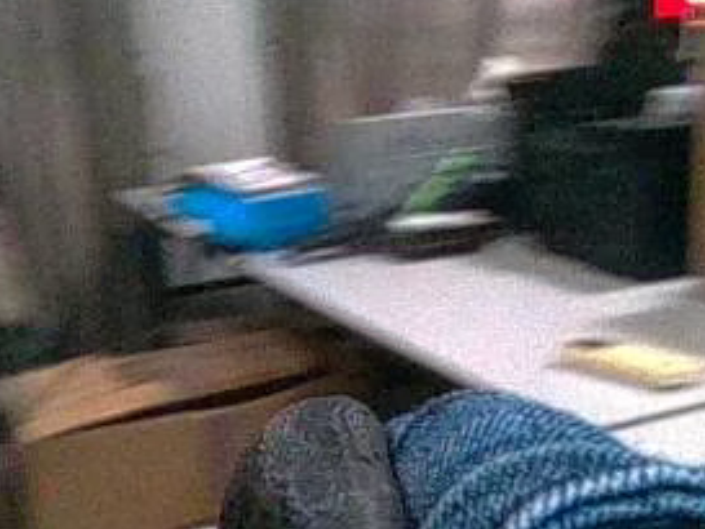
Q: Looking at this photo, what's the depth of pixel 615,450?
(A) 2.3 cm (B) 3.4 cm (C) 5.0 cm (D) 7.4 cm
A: (D) 7.4 cm
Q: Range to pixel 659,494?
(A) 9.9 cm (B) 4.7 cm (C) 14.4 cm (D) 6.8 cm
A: (D) 6.8 cm
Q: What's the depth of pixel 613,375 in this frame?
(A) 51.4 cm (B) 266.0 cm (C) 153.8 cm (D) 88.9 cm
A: (D) 88.9 cm
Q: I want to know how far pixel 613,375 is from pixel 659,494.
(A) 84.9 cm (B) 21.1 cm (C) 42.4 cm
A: (A) 84.9 cm
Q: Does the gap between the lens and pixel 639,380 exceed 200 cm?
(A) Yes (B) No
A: (B) No
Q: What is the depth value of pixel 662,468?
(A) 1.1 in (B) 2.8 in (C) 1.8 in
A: (B) 2.8 in
